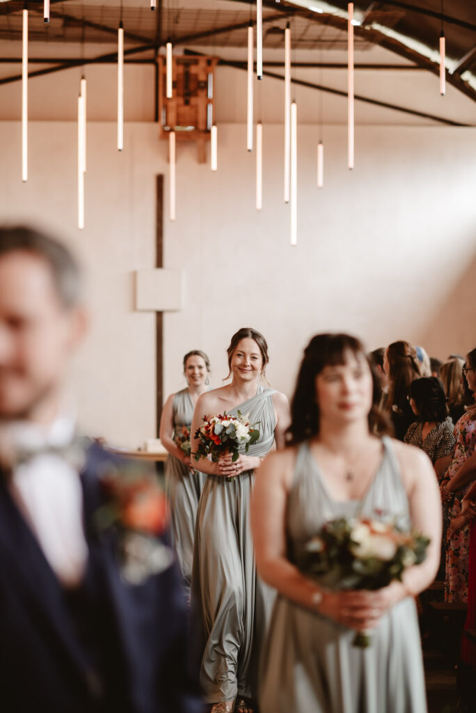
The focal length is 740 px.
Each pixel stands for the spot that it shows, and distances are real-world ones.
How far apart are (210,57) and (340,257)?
129 inches

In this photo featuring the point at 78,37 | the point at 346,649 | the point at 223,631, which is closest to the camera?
the point at 346,649

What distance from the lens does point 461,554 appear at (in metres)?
4.98

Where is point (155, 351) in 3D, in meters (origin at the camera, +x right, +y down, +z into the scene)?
(-1.17, -0.06, 10.41)

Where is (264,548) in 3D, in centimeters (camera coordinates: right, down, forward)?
(8, 56, 214)

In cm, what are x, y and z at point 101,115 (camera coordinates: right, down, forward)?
(-194, -342, 1043)

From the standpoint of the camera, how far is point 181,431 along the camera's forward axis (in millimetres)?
6668

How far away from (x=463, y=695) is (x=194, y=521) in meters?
3.14

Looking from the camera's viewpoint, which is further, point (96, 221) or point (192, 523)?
point (96, 221)

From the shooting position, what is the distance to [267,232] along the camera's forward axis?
1052 centimetres

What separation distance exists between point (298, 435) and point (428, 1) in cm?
742

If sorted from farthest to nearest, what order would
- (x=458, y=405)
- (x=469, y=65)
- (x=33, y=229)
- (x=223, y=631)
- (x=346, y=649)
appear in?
(x=469, y=65), (x=458, y=405), (x=223, y=631), (x=346, y=649), (x=33, y=229)

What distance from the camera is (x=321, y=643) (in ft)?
6.89

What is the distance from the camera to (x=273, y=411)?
183 inches

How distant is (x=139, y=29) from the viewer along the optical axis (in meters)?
10.1

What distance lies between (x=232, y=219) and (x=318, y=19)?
2843 millimetres

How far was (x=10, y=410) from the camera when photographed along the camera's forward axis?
3.57ft

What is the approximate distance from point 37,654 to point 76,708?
0.34ft

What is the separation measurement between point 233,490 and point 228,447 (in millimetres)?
280

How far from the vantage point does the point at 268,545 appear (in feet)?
7.01

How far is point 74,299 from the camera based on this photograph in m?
1.16

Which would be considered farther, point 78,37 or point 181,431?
point 78,37

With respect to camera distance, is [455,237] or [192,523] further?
[455,237]
